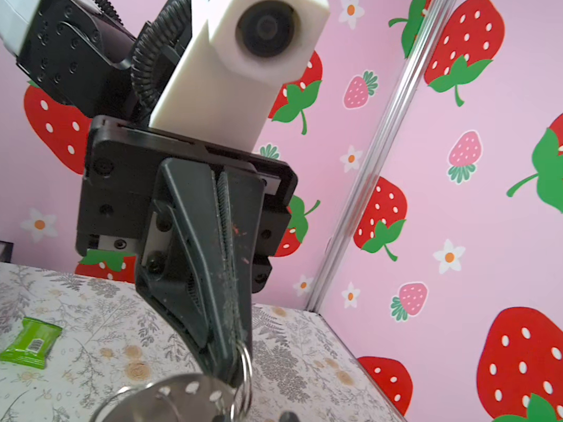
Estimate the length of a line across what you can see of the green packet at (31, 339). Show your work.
Physical size ≈ 6.4 cm
Edges: (20, 364), (40, 320)
Size in the image = √((40 - 20)² + (364 - 320)²) = 48 px
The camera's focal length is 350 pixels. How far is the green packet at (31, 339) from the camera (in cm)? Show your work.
Depth = focal length × physical size / size in the image = 350 × 6.4 / 48 = 46.7 cm
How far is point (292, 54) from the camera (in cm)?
12.4
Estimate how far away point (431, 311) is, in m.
0.693
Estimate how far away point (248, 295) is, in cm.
12.4
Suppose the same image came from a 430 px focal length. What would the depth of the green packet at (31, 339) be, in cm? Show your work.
Depth = focal length × physical size / size in the image = 430 × 6.4 / 48 = 57.3 cm
